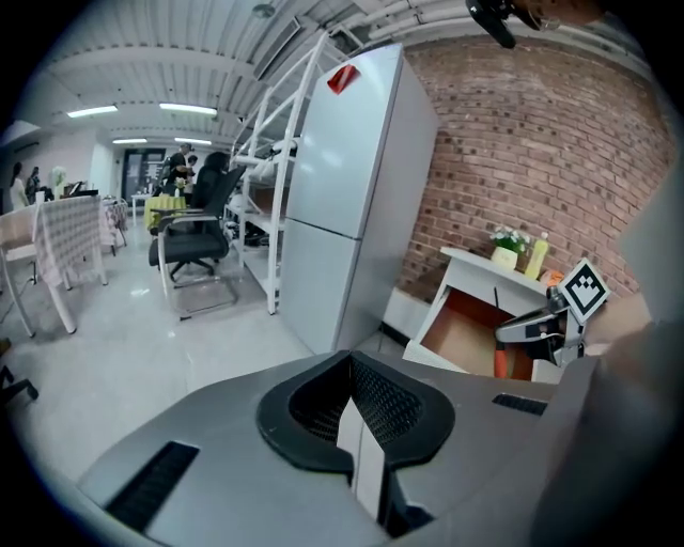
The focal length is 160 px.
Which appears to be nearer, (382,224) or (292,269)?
(382,224)

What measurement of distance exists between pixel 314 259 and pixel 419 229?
67.9 centimetres

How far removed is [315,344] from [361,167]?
82.8 cm

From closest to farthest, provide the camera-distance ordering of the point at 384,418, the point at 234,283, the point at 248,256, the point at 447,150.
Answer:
the point at 384,418 < the point at 447,150 < the point at 234,283 < the point at 248,256

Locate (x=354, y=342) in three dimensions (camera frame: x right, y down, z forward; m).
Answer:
(0.049, 0.418, 0.912)

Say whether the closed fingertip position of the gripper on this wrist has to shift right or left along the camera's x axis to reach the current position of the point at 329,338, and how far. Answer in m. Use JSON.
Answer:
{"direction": "left", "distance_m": 0.084}

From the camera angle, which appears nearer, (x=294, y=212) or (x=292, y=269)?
(x=294, y=212)

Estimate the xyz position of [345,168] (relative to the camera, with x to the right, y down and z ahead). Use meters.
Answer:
(-0.001, -0.374, 0.523)

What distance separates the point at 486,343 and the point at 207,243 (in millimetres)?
1413

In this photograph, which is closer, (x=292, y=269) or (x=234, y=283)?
(x=292, y=269)

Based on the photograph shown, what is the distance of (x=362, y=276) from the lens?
2.229 feet

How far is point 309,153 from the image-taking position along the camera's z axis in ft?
2.122

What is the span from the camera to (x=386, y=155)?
1.601ft

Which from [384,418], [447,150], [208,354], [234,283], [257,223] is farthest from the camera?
[234,283]

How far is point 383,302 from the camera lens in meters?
1.008

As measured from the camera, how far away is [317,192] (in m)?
0.634

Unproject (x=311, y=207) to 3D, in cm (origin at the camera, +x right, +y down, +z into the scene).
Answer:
(-15.0, -28.2, 67.0)

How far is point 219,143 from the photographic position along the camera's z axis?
3.530 metres

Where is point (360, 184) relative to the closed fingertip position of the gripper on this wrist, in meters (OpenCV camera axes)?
(0.040, -0.343, 0.382)

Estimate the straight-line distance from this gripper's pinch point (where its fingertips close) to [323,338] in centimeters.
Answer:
70.4

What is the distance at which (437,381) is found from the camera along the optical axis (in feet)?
0.201

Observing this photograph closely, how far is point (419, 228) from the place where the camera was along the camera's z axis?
3.093 ft

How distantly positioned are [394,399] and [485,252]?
3.193 ft

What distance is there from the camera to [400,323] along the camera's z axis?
3.479 ft

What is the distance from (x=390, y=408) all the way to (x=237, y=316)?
1178 mm

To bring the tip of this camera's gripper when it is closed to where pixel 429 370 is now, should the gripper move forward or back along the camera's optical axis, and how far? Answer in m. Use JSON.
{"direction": "back", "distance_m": 0.036}

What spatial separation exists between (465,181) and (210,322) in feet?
5.699
